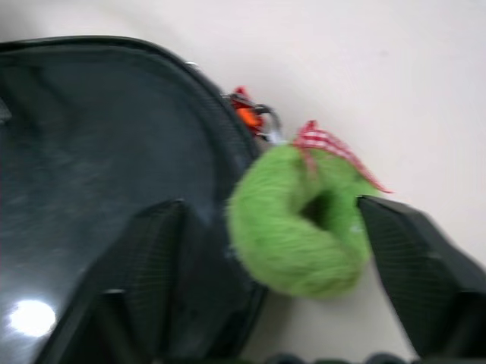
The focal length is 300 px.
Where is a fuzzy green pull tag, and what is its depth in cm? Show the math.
Location: (300, 220)
Edge pixels: (252, 164), (361, 273)
Size in the image = sqrt((361 - 252)**2 + (273 - 164)**2) = 154 px
Actual size ~ 4.8 cm
Depth = focal length * actual size / size in the image = 300 * 4.8 / 154 = 9.4 cm
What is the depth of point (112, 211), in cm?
10.2
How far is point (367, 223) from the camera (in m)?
0.090
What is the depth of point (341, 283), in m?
0.086
